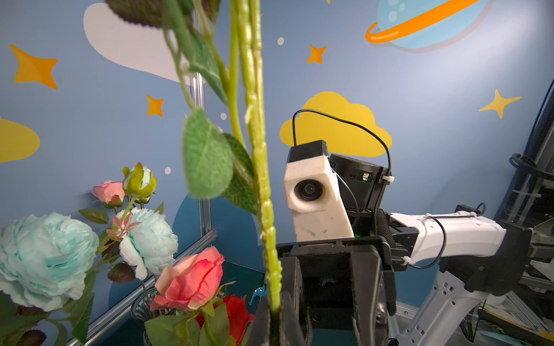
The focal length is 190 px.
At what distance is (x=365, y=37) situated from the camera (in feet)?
1.771

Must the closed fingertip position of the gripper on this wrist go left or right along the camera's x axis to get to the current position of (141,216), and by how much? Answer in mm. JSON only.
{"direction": "left", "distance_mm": 137}

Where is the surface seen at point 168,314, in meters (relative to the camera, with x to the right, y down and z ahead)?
(-0.115, 0.131, 0.212)

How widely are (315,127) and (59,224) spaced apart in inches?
23.87

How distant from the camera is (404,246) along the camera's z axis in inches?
9.48

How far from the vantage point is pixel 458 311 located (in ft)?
1.190

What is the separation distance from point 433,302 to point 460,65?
1.786 feet

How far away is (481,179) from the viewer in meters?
0.548

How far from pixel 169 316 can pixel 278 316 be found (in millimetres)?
172

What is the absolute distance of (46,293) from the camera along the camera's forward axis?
0.146 meters

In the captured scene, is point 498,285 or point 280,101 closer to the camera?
point 498,285

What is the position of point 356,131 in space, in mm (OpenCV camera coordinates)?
(260, -157, 606)

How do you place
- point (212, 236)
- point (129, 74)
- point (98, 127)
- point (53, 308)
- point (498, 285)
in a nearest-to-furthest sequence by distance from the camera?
point (53, 308) → point (498, 285) → point (98, 127) → point (129, 74) → point (212, 236)

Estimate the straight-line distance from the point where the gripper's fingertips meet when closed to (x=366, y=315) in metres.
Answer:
0.052

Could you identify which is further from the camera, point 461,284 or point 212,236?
point 212,236

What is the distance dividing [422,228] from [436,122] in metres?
0.441

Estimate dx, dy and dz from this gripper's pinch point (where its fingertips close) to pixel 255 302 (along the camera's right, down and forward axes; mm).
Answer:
(-60, 323, 568)

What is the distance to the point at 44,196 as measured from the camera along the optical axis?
38.7cm

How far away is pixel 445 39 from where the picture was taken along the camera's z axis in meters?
0.494

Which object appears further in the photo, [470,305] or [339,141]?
[339,141]

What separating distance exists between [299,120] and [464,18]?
0.455 m

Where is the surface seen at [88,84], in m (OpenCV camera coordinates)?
(-0.396, -0.204, 0.414)

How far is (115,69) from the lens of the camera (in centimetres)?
45.5

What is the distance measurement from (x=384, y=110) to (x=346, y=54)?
7.41 inches

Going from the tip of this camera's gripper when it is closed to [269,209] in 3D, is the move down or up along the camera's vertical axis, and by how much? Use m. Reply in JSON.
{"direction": "up", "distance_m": 0.042}

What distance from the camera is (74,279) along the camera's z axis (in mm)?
161

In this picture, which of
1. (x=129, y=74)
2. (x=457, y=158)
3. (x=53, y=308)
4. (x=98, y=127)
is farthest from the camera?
(x=457, y=158)
